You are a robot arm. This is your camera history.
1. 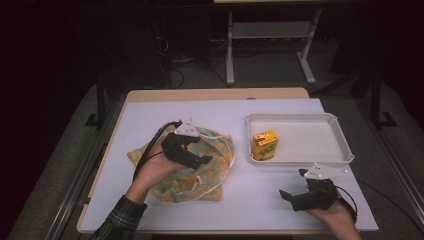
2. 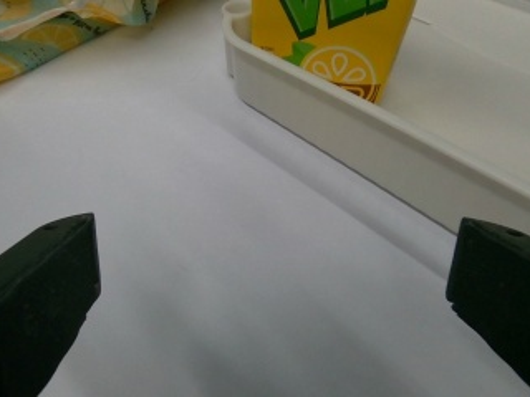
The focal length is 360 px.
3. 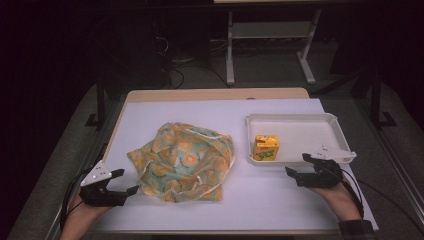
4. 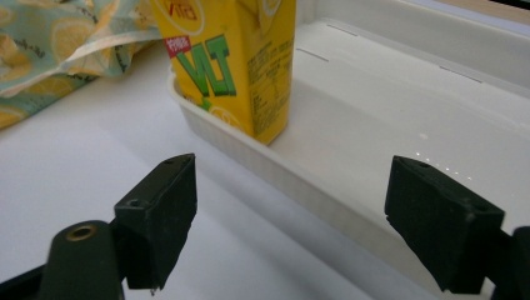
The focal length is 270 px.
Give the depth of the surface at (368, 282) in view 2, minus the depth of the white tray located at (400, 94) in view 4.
-83 mm
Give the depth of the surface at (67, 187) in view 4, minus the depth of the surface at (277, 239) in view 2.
29 mm
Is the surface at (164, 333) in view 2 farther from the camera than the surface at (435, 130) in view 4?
no
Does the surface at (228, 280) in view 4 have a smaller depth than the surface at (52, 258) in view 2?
no
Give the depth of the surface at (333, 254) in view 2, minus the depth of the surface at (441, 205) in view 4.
71 mm
